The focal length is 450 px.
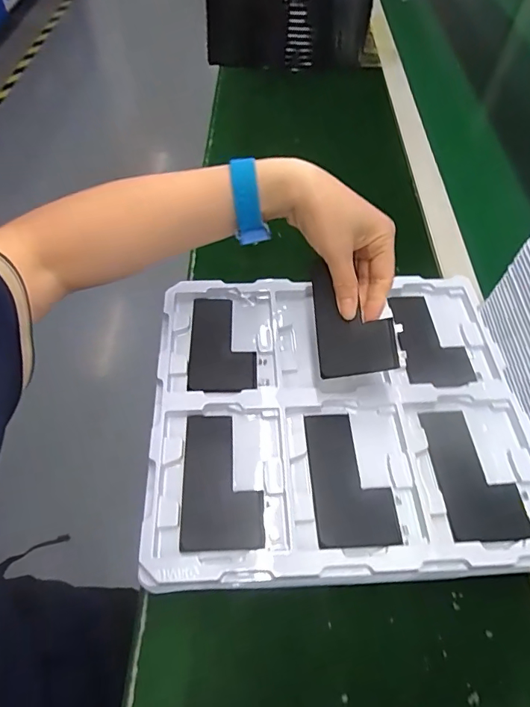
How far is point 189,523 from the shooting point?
0.337 meters

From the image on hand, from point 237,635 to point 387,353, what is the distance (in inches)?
9.26

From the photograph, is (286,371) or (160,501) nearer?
(160,501)

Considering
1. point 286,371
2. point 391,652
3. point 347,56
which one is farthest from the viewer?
point 347,56

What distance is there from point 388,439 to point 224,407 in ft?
0.462

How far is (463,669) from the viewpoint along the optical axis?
1.035ft

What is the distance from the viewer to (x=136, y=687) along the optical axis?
0.997 ft

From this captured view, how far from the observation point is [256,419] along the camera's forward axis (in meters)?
0.385

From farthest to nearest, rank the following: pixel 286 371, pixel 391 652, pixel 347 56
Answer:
pixel 347 56, pixel 286 371, pixel 391 652

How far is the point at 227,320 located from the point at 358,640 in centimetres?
28.9

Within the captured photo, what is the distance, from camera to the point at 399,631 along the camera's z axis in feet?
1.078

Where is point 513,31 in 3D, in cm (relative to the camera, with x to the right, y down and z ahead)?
(68.1, -87.9, 123.5)

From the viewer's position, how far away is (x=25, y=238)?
12.93 inches

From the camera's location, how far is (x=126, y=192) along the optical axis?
13.49 inches

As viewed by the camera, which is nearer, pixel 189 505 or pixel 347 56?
pixel 189 505

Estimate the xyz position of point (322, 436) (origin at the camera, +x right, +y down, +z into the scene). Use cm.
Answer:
(4.8, 7.0, 38.0)

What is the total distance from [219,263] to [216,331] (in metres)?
0.159

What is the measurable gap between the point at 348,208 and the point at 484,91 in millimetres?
1429

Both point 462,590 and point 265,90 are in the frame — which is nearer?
point 462,590

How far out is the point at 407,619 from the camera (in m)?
0.333

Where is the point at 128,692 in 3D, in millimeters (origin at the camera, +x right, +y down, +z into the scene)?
(-91, 226, 302)

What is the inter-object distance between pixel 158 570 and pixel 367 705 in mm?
166

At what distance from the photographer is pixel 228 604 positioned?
335mm
